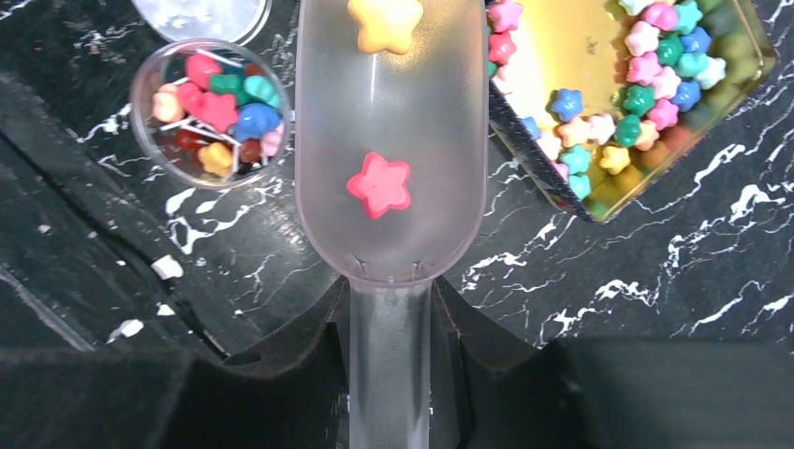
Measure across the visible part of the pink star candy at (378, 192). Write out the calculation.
Actual size ≈ 2.0 cm
Endpoints: (378, 153), (378, 217)
Size in pixels = 217 − 153 = 64 px
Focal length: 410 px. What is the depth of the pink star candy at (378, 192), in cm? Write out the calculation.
Distance = focal length × actual size ÷ size in pixels = 410 × 2.0 ÷ 64 = 12.8 cm
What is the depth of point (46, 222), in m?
0.28
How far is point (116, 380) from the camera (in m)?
0.03
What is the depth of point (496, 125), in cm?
30.0
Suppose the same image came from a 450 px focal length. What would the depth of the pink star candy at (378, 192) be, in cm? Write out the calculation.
Distance = focal length × actual size ÷ size in pixels = 450 × 2.0 ÷ 64 = 14.1 cm
